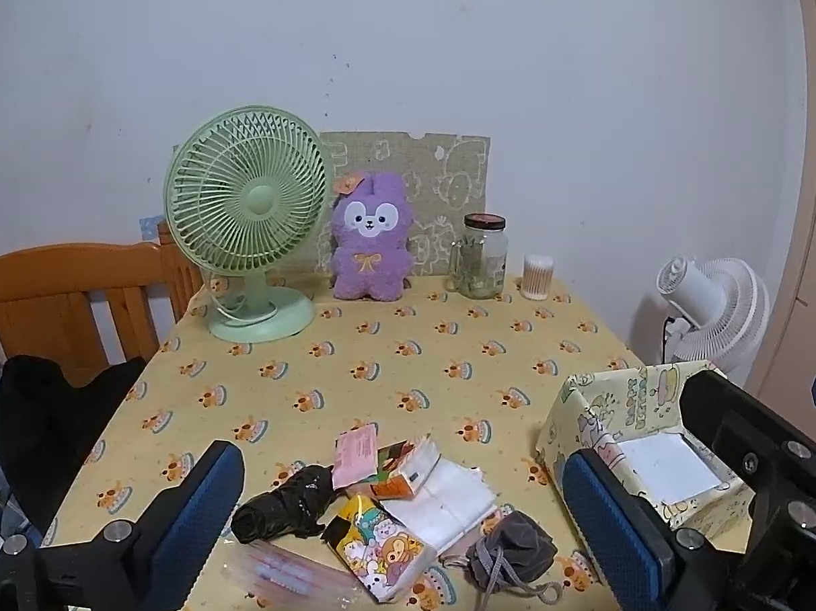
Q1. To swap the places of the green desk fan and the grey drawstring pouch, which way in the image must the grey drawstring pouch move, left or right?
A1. left

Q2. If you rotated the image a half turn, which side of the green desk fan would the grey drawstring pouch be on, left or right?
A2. left

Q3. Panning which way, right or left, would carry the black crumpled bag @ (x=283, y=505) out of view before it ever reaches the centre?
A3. right

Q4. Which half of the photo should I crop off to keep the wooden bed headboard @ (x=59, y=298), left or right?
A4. right

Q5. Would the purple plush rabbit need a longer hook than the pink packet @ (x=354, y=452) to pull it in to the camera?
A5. yes

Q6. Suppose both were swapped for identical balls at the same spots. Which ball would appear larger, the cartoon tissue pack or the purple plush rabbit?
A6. the cartoon tissue pack

